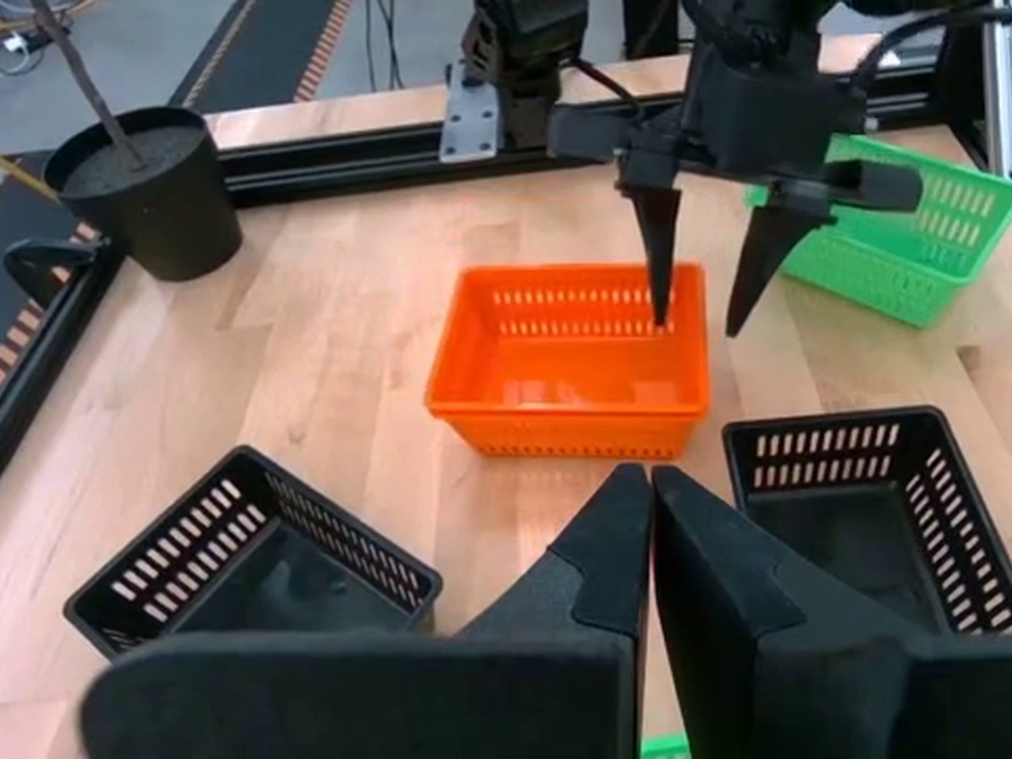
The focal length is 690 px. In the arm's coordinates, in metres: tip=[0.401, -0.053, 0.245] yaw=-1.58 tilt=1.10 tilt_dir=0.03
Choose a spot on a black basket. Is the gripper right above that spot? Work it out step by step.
Black basket: pixel (254, 559)
Spot straight below the gripper: below the picture
Error right in the picture ≈ -0.223 m
Error up in the picture ≈ 0.131 m
Picture right, in the arm's axes = (cos(yaw), sin(yaw)) = (cos(-1.58), sin(-1.58)) = (-0.009, -1.000)
Picture up, in the arm's axes = (-sin(yaw), cos(yaw)) = (1.000, -0.009)
Move = error right × picture right + error up × picture up = -0.223 × (-0.009, -1.000) + 0.131 × (1.000, -0.009) = (0.133, 0.222) m
New position = tip + move = (0.401, -0.053) + (0.133, 0.222) = (0.534, 0.169) m
Distance to move = √(0.133² + 0.222²) = 0.259 m
Lined up (within 0.02 m)? 0.259 ≥ 0.02, so no
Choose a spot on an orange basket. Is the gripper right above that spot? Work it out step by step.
Orange basket: pixel (563, 380)
Spot straight below the gripper: below the picture
Error right in the picture ≈ -0.045 m
Error up in the picture ≈ 0.247 m
Picture right, in the arm's axes = (cos(yaw), sin(yaw)) = (cos(-1.58), sin(-1.58)) = (-0.009, -1.000)
Picture up, in the arm's axes = (-sin(yaw), cos(yaw)) = (1.000, -0.009)
Move = error right × picture right + error up × picture up = -0.045 × (-0.009, -1.000) + 0.247 × (1.000, -0.009) = (0.247, 0.043) m
New position = tip + move = (0.401, -0.053) + (0.247, 0.043) = (0.648, -0.010) m
Distance to move = √(0.247² + 0.043²) = 0.251 m
Lined up (within 0.02 m)? 0.251 ≥ 0.02, so no
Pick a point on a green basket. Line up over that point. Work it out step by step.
Green basket: pixel (897, 262)
Spot straight below the gripper: below the picture
Error right in the picture ≈ 0.168 m
Error up in the picture ≈ 0.285 m
Picture right, in the arm's axes = (cos(yaw), sin(yaw)) = (cos(-1.58), sin(-1.58)) = (-0.009, -1.000)
Picture up, in the arm's axes = (-sin(yaw), cos(yaw)) = (1.000, -0.009)
Move = error right × picture right + error up × picture up = 0.168 × (-0.009, -1.000) + 0.285 × (1.000, -0.009) = (0.283, -0.171) m
New position = tip + move = (0.401, -0.053) + (0.283, -0.171) = (0.684, -0.224) m
Distance to move = √(0.283² + (-0.171)²) = 0.331 m
Lined up to begin with (within 0.02 m)? 0.331 ≥ 0.02, so no
